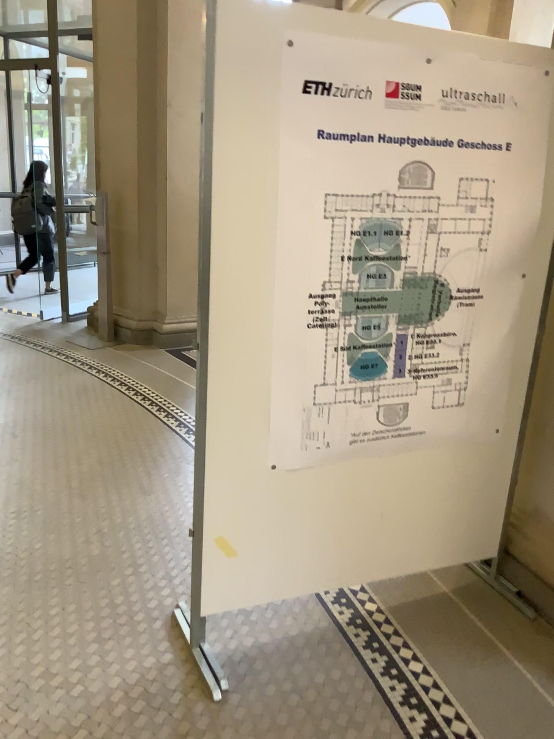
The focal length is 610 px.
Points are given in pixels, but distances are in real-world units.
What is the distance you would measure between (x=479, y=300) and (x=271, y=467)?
0.88 metres

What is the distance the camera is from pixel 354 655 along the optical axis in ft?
6.75

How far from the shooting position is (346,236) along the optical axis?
5.91 feet

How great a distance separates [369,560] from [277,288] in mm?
1074

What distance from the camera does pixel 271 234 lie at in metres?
1.72

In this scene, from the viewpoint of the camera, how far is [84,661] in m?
1.96

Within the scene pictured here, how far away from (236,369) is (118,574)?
1.12 metres

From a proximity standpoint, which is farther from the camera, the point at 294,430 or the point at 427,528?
the point at 427,528

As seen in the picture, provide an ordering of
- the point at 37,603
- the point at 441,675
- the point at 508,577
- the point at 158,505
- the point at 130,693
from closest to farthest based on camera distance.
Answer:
the point at 130,693, the point at 441,675, the point at 37,603, the point at 508,577, the point at 158,505

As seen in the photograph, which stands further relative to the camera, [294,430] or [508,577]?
[508,577]

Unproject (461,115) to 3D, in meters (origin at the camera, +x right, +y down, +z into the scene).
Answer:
(0.54, -0.75, 1.82)

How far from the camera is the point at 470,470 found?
226 cm

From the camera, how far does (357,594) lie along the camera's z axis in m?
2.35

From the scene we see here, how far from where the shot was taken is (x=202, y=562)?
6.39 ft

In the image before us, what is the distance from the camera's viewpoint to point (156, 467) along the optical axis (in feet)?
10.9

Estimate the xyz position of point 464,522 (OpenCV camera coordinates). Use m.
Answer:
(0.71, 0.59, 2.32)

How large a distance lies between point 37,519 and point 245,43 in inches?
84.9

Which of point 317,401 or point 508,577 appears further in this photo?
point 508,577

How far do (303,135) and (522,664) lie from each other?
1837 mm

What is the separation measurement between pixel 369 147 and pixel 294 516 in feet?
3.85

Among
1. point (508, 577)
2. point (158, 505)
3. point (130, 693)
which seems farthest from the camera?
point (158, 505)

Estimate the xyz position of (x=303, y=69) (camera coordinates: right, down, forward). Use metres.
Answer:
(0.07, -0.79, 1.62)

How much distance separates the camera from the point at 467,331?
206 cm
